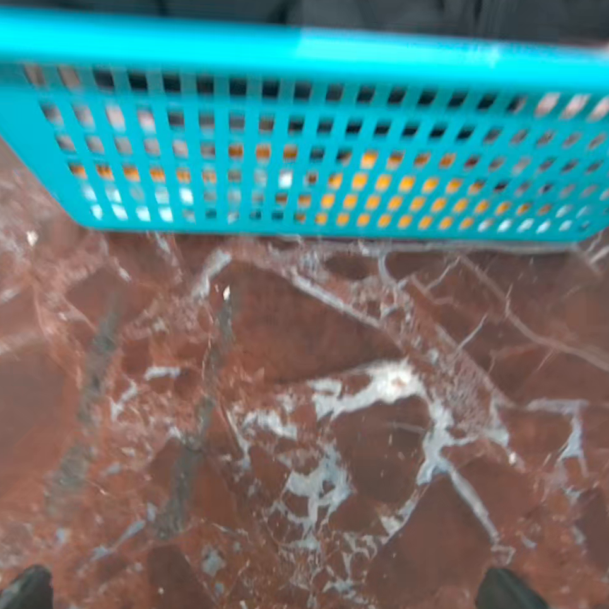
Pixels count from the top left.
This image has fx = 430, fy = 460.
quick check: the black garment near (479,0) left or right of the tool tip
Right.
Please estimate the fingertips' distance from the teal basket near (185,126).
14 cm.
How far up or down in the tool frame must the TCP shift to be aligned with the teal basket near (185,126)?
Up: 8 cm.
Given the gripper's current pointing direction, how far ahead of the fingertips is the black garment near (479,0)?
13 cm.
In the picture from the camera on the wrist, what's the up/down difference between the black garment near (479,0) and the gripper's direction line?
Up: 12 cm.
